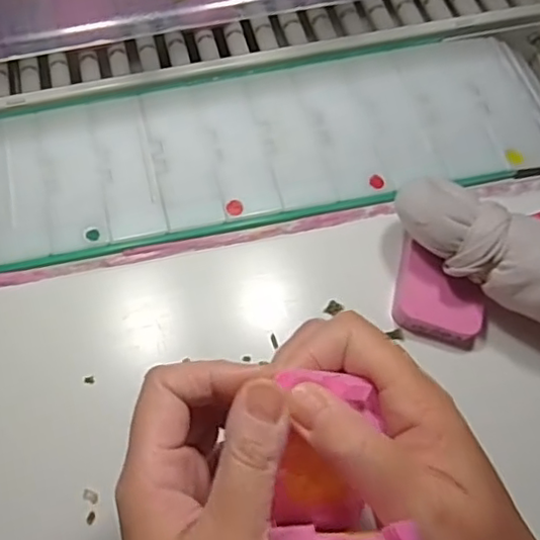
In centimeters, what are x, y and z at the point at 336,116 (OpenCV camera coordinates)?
(4.4, -11.0, 42.9)

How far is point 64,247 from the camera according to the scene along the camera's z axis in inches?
14.41

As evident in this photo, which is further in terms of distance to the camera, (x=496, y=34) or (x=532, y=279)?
(x=496, y=34)

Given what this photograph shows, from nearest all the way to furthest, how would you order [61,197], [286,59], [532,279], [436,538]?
1. [436,538]
2. [532,279]
3. [61,197]
4. [286,59]

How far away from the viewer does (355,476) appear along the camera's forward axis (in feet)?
0.727

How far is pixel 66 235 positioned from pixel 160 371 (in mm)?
169

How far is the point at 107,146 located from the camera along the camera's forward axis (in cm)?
39.5

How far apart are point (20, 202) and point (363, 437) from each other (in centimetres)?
26.4

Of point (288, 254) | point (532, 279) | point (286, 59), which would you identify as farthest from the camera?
point (288, 254)

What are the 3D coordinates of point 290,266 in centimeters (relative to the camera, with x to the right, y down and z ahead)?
(1.9, -0.8, 76.1)

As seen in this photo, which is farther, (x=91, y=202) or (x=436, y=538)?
(x=91, y=202)

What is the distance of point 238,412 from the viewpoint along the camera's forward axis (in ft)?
0.705

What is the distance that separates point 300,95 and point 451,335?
0.188 meters

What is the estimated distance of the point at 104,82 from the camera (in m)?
0.423

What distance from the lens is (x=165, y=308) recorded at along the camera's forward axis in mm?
734

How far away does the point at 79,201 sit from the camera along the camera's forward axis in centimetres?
37.8

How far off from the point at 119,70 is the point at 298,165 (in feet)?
0.518

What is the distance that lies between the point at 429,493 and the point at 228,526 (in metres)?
0.068

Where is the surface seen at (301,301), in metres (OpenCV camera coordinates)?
(0.032, 0.035, 0.768)

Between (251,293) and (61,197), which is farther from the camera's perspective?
(251,293)

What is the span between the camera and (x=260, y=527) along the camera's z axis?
208mm

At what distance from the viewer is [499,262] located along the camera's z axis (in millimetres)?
349

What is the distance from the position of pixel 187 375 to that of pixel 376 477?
0.242ft
